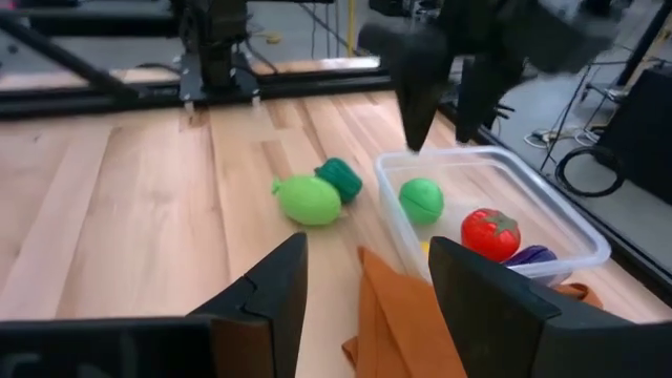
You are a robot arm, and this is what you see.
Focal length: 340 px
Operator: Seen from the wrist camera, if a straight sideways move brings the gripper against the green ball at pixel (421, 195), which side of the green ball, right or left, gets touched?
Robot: left
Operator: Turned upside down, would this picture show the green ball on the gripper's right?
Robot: no
